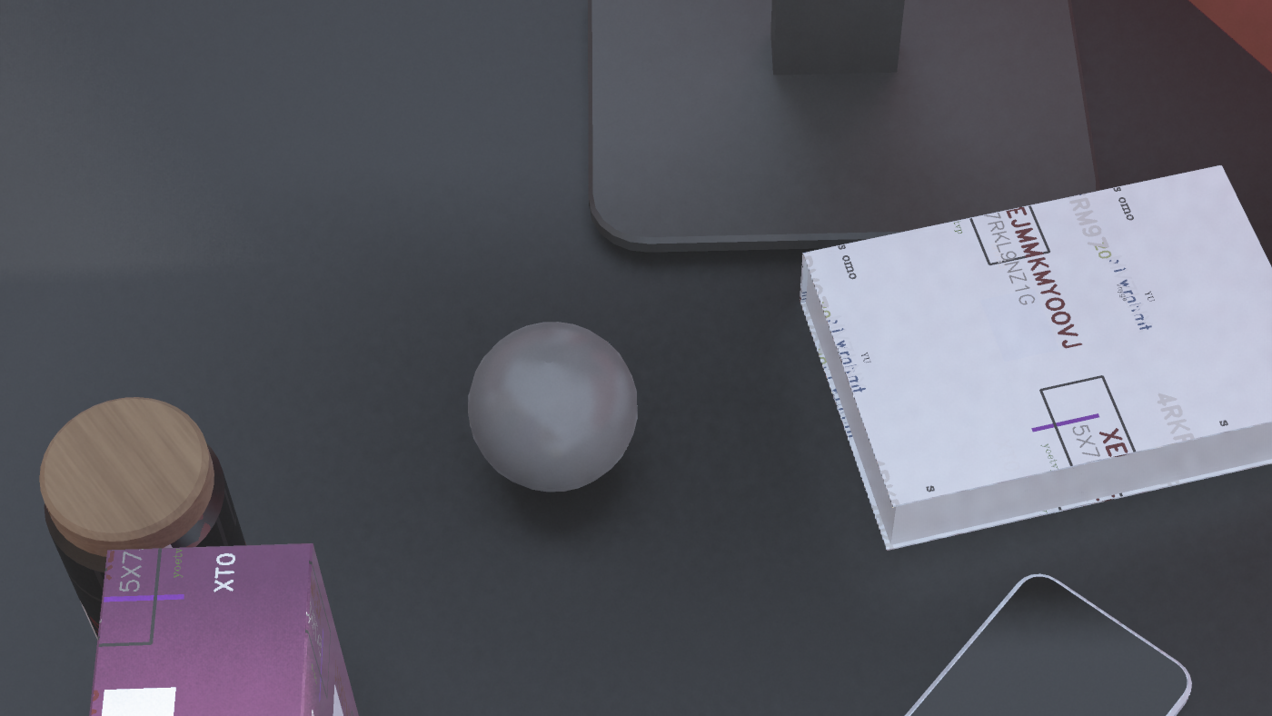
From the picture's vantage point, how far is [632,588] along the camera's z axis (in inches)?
36.57

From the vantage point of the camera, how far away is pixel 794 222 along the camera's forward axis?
1.01 meters

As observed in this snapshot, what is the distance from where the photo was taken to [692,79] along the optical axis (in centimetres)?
106.0

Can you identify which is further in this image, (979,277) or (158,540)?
(979,277)

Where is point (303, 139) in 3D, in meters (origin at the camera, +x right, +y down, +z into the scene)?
(-0.147, -0.097, 1.058)

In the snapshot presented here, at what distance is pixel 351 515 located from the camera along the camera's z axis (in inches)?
37.39

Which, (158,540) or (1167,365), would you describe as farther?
(1167,365)

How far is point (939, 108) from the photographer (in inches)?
41.27

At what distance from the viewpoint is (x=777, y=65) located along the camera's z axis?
105.6cm

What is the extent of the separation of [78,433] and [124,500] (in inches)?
1.27

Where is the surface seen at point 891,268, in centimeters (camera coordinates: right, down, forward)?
(10.4, -3.6, 97.0)

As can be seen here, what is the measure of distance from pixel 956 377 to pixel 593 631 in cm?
17.4

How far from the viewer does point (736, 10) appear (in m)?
1.08

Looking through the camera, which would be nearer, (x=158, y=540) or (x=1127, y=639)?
(x=158, y=540)

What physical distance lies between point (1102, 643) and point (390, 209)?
357mm

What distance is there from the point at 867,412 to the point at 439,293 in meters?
0.20

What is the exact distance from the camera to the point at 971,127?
41.02 inches
